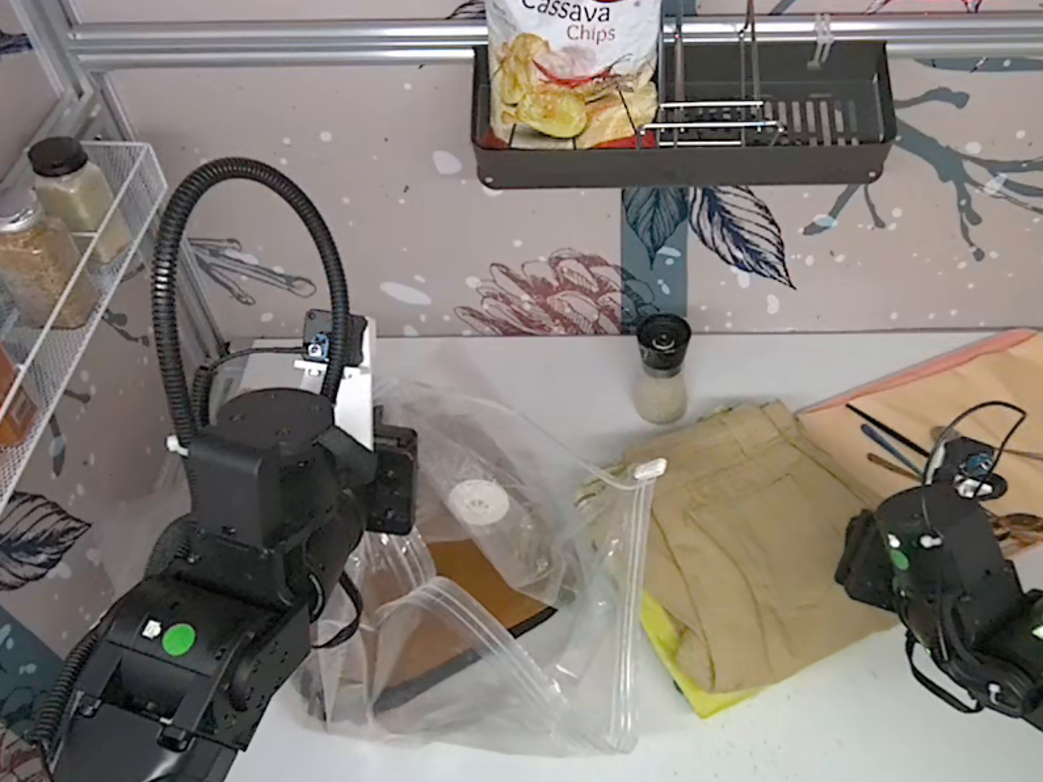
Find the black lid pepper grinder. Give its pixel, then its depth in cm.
(663, 336), 107.8 cm
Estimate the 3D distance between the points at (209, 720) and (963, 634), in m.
0.440
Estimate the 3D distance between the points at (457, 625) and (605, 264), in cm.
63.0
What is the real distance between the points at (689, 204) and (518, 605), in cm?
54.0
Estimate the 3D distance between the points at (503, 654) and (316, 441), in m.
0.305
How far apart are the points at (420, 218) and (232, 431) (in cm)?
73.6
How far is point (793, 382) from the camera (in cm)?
119.1
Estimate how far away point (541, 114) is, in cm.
87.8
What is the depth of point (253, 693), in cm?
45.8
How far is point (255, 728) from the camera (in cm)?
47.6
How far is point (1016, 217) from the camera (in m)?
1.180
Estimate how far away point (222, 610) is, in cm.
46.2
